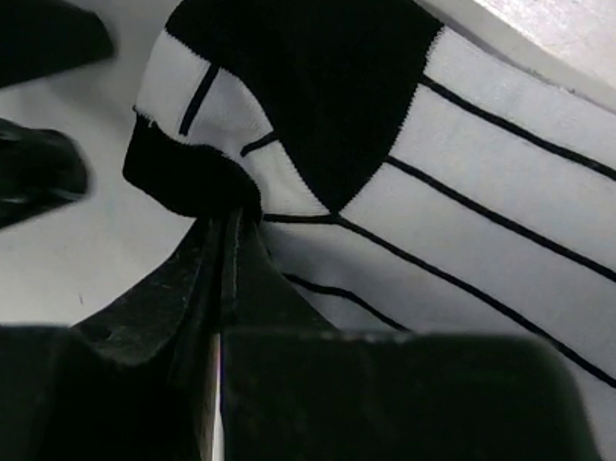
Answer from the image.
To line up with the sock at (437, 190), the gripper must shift right.
